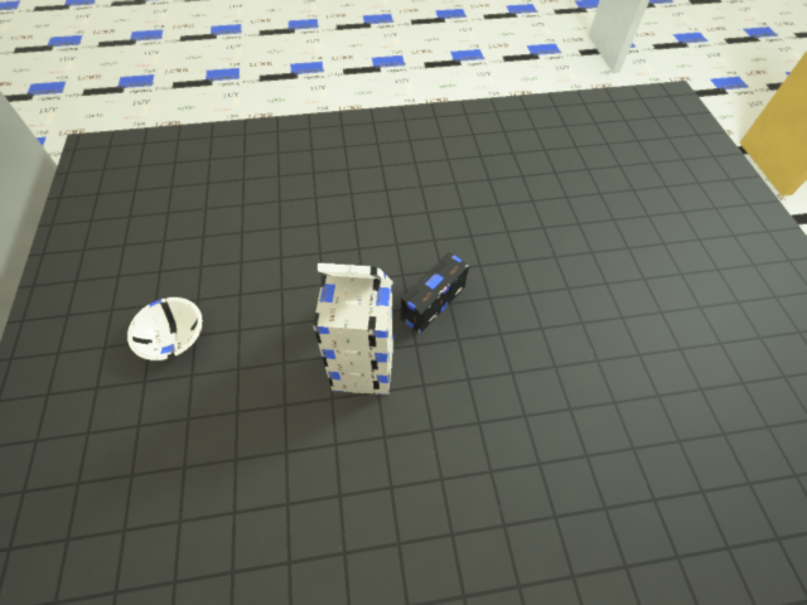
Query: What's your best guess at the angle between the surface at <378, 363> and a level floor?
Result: Approximately 90 degrees
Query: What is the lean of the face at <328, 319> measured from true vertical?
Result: Approximately 89 degrees
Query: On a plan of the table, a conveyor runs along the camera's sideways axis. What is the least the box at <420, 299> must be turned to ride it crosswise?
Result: Approximately 40 degrees
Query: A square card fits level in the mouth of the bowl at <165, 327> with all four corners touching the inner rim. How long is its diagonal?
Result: Approximately 8 cm
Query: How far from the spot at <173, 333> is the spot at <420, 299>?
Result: Approximately 31 cm
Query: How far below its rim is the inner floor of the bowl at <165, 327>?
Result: Approximately 2 cm
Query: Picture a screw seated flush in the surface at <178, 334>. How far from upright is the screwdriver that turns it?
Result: Approximately 0 degrees
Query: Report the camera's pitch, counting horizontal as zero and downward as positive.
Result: Approximately 57 degrees
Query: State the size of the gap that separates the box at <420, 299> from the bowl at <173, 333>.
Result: Approximately 24 cm
